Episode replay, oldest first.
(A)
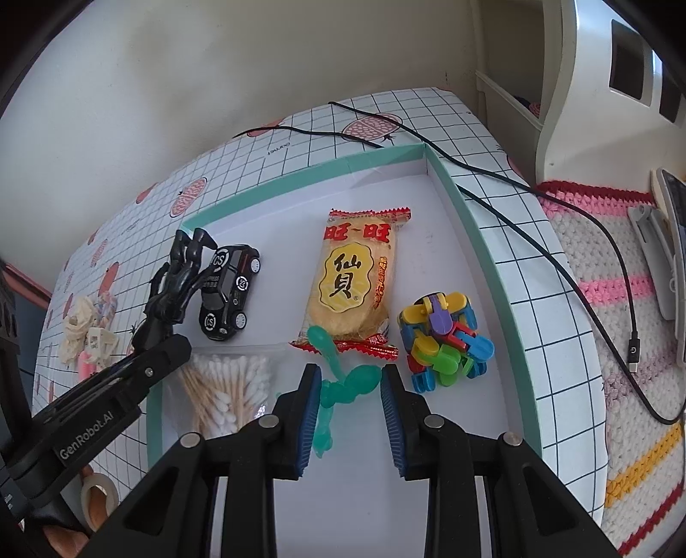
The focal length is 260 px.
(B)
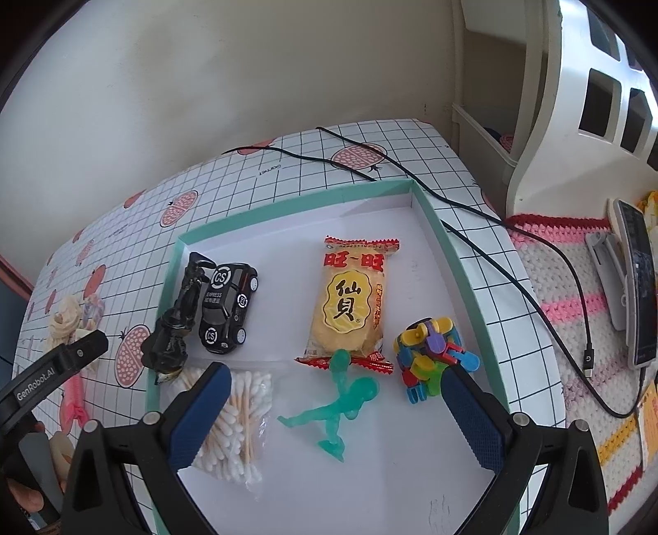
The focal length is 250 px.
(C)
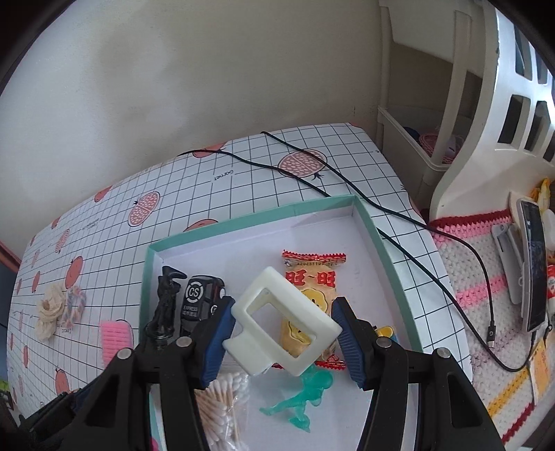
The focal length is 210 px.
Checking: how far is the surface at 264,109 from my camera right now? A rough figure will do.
about 37 cm

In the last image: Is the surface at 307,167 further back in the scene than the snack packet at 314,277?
yep

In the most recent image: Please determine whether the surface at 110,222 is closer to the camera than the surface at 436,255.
nope

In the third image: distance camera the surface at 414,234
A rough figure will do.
about 20 cm

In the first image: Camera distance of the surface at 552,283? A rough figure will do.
about 13 cm

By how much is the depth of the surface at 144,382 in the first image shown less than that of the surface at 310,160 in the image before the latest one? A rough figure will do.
20 cm

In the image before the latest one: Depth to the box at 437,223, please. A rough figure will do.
about 17 cm

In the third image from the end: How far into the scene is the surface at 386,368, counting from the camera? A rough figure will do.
about 11 cm

